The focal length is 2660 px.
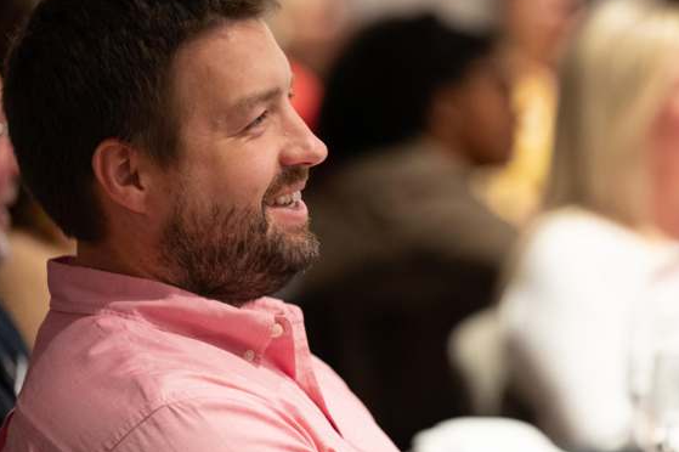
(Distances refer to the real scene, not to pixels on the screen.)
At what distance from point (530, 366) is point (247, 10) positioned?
9.30 feet

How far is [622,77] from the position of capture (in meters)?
5.85

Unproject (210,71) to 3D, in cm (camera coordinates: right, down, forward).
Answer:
(-12, -15, 252)

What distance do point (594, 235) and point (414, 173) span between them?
1.67 meters

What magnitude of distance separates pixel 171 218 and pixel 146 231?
33mm

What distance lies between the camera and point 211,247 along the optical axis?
2.55m

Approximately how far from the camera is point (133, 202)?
2556 mm

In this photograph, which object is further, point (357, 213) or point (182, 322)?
point (357, 213)

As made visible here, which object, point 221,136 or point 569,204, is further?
point 569,204

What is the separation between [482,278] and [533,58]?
505cm

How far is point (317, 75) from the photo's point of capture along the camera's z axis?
44.2ft

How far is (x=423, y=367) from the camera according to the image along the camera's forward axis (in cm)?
649

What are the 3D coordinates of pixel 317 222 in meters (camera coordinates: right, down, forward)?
(-0.06, -0.01, 6.98)

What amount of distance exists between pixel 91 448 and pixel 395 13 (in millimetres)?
5511

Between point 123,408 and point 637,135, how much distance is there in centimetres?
365

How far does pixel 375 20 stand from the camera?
7.72 m

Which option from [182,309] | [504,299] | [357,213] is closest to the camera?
[182,309]

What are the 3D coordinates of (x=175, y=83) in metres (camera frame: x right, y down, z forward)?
(-0.15, -0.13, 2.51)

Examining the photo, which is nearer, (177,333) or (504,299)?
(177,333)

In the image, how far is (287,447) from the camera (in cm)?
235

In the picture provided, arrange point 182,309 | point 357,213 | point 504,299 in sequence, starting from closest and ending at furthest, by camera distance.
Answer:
point 182,309, point 504,299, point 357,213

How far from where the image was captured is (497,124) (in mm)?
8203

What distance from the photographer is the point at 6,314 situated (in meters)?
4.06
